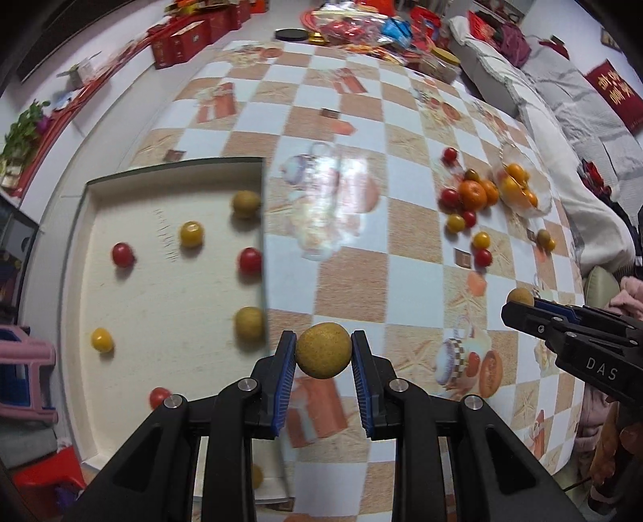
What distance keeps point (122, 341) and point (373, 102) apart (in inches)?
16.91

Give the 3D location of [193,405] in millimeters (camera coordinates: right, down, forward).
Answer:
(-45, 45, 68)

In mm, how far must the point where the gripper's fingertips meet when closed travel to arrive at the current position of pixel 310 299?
80

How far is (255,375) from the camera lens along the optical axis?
89 mm

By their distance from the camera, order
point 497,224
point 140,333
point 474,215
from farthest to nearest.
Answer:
point 497,224 → point 474,215 → point 140,333

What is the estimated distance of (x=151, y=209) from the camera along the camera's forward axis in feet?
0.65

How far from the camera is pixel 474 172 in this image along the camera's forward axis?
26.5cm

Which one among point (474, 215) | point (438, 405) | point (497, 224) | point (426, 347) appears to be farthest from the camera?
point (497, 224)

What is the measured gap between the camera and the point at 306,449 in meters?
0.17

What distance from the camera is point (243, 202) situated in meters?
0.20

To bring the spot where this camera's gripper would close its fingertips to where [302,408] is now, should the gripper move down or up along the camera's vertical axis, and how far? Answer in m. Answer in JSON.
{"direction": "down", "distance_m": 0.076}

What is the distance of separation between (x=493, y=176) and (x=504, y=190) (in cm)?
3.2

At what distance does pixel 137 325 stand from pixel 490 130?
626 mm

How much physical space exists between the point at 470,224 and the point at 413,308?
0.13 meters

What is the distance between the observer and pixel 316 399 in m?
0.18

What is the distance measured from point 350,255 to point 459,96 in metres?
0.47

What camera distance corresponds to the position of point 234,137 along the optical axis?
0.25 metres

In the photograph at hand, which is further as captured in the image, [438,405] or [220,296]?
[220,296]

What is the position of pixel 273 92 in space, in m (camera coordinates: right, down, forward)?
(-0.072, -0.262, 0.282)

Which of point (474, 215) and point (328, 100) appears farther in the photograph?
point (328, 100)

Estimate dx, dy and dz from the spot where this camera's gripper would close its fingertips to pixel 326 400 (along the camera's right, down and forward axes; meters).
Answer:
(0.002, 0.070, 0.056)

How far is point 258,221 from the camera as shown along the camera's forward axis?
0.22 metres

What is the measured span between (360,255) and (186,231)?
0.16 meters

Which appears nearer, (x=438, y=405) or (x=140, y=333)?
(x=438, y=405)

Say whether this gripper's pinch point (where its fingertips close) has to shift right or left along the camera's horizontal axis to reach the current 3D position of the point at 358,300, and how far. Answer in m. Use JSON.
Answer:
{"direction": "right", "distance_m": 0.030}

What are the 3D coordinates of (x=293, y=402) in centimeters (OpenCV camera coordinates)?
(-2.5, 10.4, 18.2)

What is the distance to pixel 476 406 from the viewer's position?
0.06 meters
